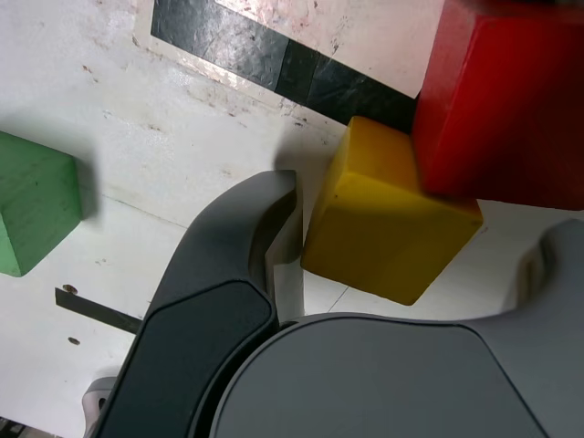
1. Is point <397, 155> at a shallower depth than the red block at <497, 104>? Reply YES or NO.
NO.
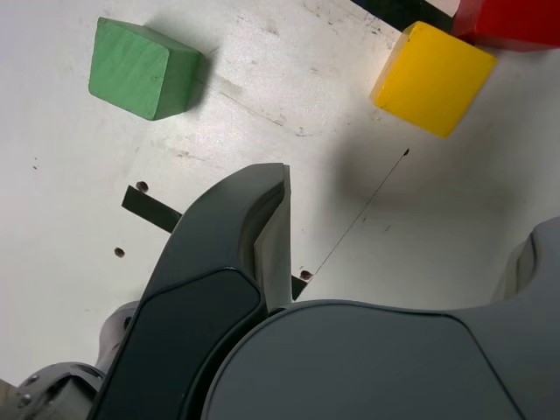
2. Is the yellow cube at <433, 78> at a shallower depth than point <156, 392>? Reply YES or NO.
NO.
